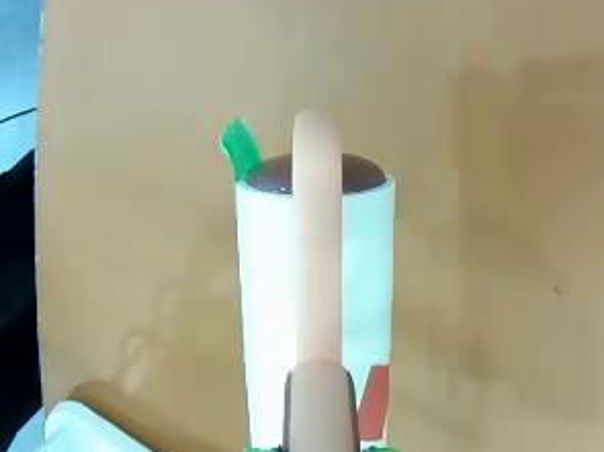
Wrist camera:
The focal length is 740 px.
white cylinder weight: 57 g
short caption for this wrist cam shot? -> Gripper finger over a white cylinder
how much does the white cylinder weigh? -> 57 g
Could you estimate how far point (134, 418) is from the camera? -> 450mm
Guess how far point (459, 438) is from the lens. -> 328mm
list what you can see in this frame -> A white cylinder with a dark domed end, a green tab and a red patch, a pinkish gripper finger, a tan surface, and part of a white object in the bottom left corner.
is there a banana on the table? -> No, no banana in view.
